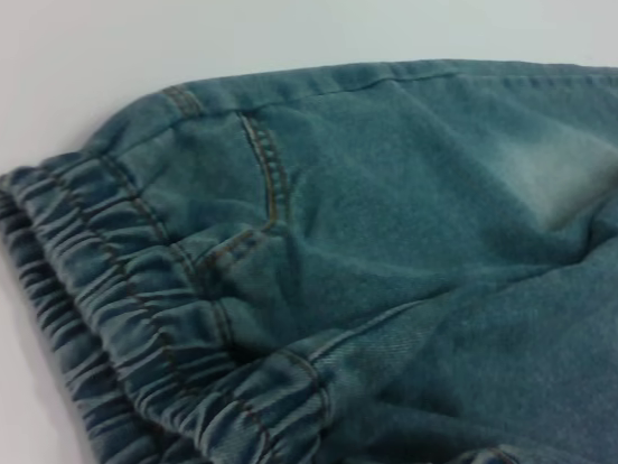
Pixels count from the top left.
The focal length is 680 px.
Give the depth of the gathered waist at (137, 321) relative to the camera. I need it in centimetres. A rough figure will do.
I'd estimate 24 centimetres.
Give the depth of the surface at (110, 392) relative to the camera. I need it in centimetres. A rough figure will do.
I'd estimate 23 centimetres.
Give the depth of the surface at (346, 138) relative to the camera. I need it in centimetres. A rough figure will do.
I'd estimate 35 centimetres.
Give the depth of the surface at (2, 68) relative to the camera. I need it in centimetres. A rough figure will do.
I'd estimate 29 centimetres.
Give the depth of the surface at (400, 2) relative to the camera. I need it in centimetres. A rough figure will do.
I'd estimate 46 centimetres.
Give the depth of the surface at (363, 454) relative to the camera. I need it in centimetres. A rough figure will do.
I'd estimate 26 centimetres.
